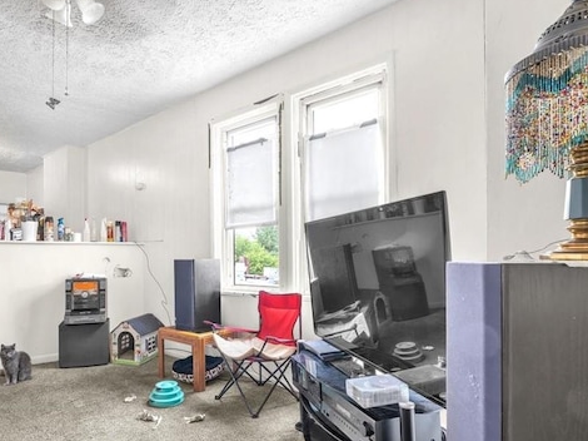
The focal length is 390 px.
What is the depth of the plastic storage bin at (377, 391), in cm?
156.4
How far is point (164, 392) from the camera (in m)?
2.85
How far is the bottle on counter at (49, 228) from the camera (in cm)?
421.9
